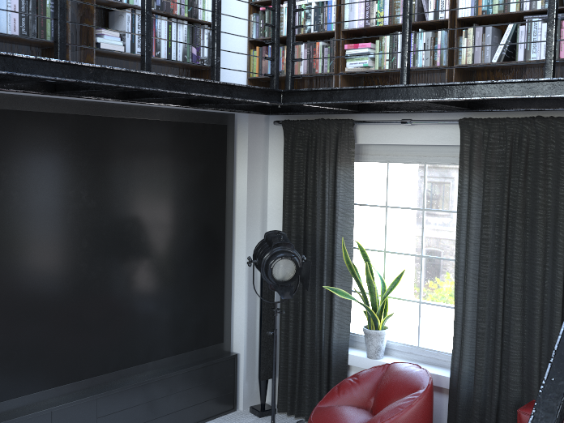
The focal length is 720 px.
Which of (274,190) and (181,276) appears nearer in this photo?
(181,276)

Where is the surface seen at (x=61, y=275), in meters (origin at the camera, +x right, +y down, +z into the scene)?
(-1.41, 0.41, 4.70)

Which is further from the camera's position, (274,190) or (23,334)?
(274,190)

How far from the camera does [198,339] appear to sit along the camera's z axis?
5.66 m

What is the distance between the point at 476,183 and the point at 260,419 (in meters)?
2.58

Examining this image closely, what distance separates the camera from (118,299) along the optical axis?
5.05 metres

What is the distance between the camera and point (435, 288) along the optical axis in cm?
517

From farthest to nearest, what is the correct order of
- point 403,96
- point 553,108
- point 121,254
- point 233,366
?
point 233,366 → point 121,254 → point 553,108 → point 403,96

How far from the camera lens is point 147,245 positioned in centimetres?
520

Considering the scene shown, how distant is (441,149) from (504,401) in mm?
1769

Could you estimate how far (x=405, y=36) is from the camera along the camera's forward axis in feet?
13.2

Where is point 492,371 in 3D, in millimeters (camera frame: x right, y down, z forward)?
(1384, 1054, 4666)

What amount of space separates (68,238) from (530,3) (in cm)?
323

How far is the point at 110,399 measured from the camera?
195 inches

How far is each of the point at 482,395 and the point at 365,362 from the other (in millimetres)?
970

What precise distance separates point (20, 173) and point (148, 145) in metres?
0.99

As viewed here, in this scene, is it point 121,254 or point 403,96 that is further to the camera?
point 121,254

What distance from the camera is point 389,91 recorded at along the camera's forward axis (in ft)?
13.5

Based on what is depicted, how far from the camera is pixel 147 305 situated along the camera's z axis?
525 centimetres

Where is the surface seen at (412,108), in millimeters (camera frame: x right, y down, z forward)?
(914, -720, 5003)

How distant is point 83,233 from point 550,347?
307 cm

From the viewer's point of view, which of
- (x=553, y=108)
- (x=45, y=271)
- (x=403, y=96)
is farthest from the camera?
(x=45, y=271)

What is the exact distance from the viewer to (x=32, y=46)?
4264 millimetres
